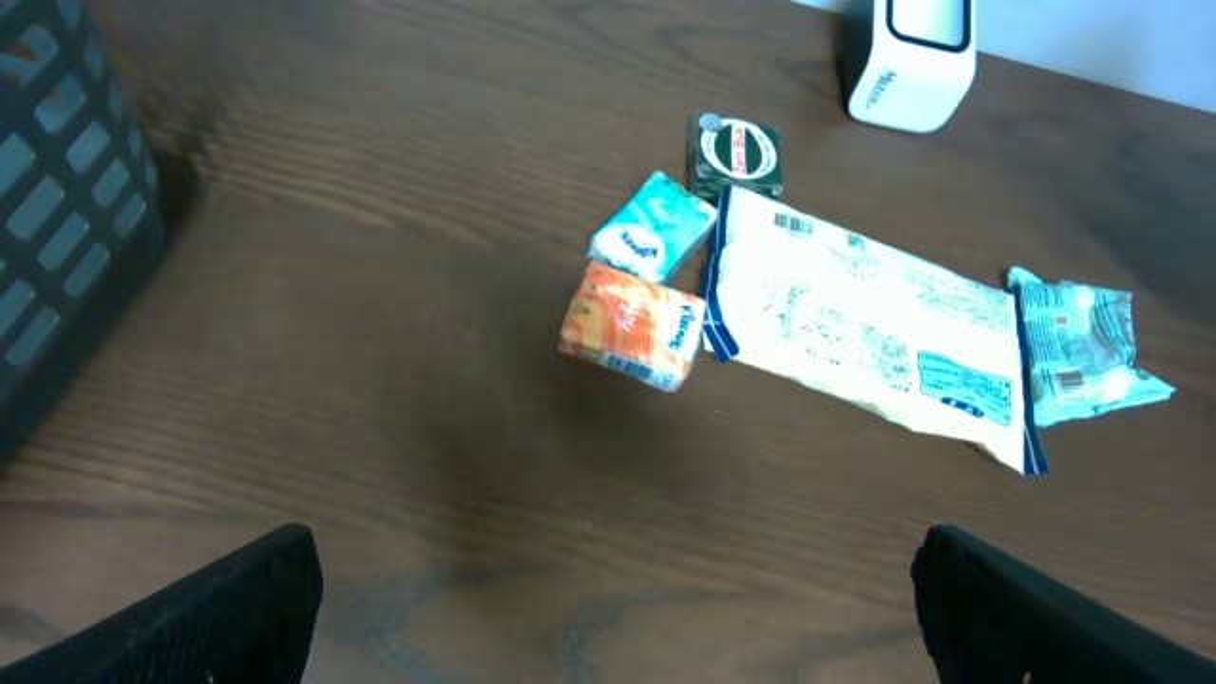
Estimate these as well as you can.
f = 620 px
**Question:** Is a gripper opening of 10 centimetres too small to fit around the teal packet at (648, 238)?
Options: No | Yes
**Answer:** No

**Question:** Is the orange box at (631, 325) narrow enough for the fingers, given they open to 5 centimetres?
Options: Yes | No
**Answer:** No

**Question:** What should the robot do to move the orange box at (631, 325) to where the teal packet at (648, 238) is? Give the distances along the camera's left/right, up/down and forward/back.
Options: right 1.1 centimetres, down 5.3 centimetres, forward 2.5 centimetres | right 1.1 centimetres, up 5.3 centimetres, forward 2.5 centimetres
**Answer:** right 1.1 centimetres, up 5.3 centimetres, forward 2.5 centimetres

